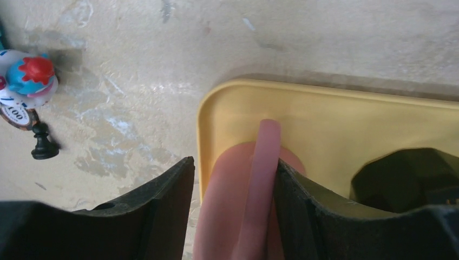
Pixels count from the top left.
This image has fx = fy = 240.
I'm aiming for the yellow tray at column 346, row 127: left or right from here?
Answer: right
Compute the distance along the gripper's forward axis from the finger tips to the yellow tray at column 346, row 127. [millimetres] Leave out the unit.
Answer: 34
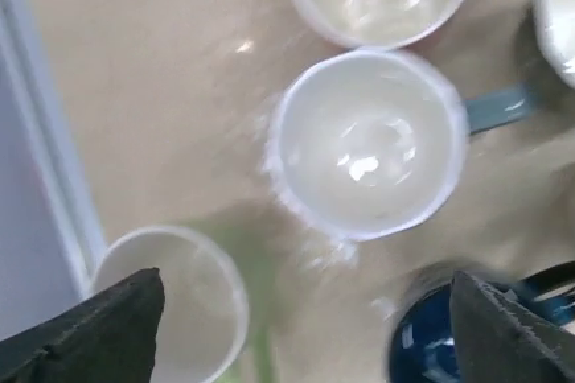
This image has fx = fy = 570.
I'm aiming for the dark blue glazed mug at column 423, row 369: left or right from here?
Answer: right
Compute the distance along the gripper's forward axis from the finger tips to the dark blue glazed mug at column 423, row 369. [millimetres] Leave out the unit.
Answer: 37
